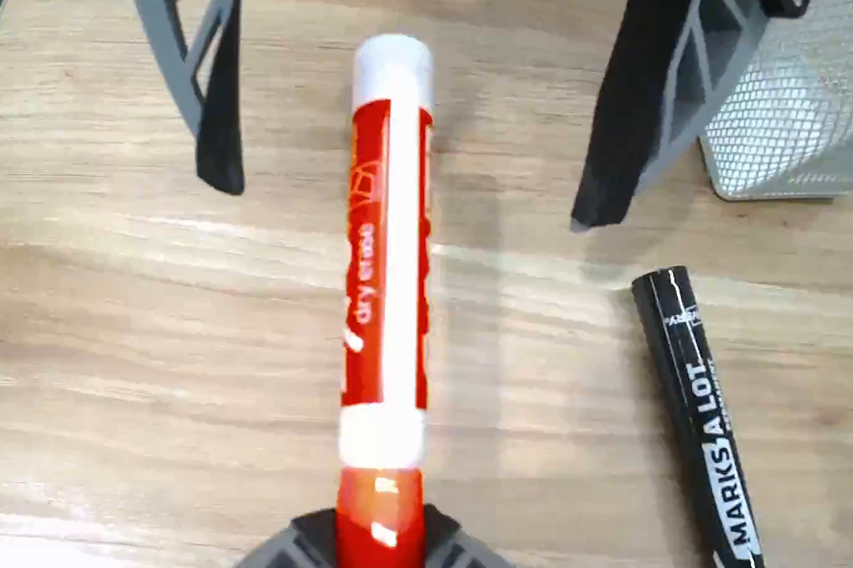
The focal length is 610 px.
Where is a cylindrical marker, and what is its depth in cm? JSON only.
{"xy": [393, 76], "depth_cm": 12.7}
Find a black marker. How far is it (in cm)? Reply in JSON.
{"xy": [667, 305], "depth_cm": 19.9}
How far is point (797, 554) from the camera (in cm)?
20.4
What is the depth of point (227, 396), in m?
0.194
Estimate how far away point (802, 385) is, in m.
0.217
